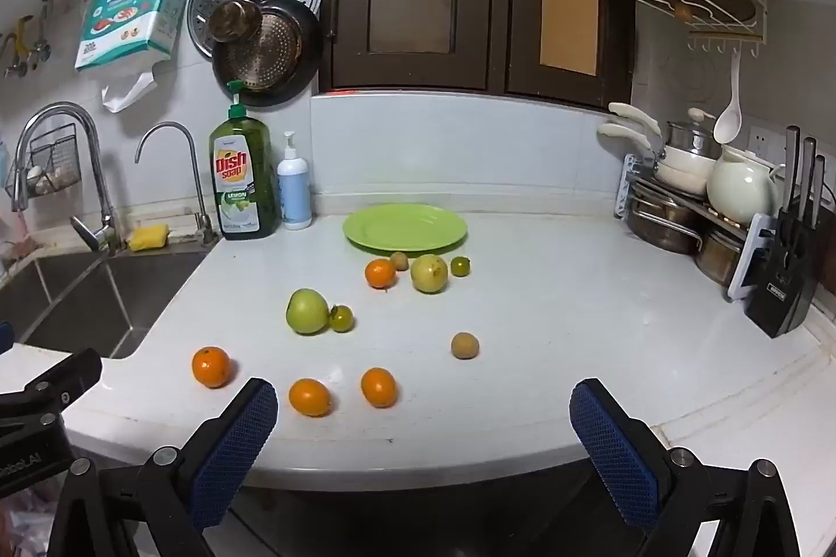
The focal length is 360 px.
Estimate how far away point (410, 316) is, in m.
0.425
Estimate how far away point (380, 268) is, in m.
0.460
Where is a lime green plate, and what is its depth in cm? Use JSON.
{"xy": [394, 228], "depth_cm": 65.6}
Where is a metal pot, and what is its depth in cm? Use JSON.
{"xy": [657, 219], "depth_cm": 61.6}
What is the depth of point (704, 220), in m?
0.563
